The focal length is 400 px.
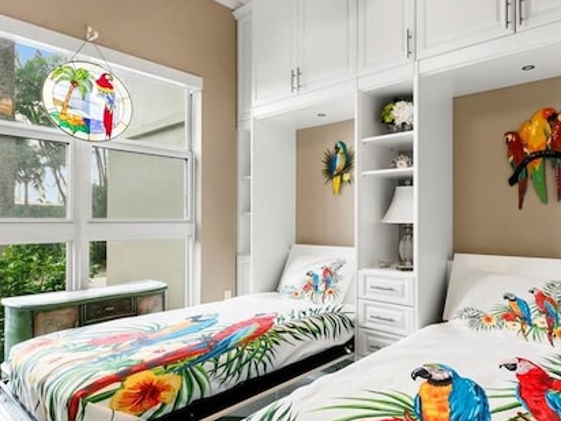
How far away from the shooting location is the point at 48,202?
309 cm

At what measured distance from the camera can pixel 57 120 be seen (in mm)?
3009

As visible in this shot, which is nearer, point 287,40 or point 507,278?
point 507,278

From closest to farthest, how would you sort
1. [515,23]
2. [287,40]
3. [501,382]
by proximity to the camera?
1. [501,382]
2. [515,23]
3. [287,40]

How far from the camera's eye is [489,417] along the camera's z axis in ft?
3.71

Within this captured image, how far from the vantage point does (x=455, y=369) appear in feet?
4.87

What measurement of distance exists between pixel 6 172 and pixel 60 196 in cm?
35

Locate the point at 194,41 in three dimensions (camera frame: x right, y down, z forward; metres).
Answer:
(-0.74, -1.50, 3.71)

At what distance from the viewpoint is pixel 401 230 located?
2724 mm

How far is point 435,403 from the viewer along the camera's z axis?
1.24 meters

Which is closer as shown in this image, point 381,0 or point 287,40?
point 381,0

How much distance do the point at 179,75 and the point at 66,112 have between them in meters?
0.97

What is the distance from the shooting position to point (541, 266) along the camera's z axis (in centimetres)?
204

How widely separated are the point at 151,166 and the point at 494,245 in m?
2.80

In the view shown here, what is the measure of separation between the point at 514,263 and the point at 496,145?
0.74 m

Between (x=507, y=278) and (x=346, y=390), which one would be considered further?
(x=507, y=278)

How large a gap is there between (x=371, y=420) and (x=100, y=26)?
3.27 meters

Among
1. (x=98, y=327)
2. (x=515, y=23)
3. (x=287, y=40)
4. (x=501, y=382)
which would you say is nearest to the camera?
(x=501, y=382)

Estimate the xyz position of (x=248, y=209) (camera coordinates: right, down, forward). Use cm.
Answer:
(-28, -1, 399)

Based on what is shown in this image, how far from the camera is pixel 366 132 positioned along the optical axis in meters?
2.59

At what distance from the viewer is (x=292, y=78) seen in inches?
117

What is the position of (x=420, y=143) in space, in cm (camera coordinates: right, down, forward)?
(82, -39, 224)

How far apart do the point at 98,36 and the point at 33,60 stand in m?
0.47
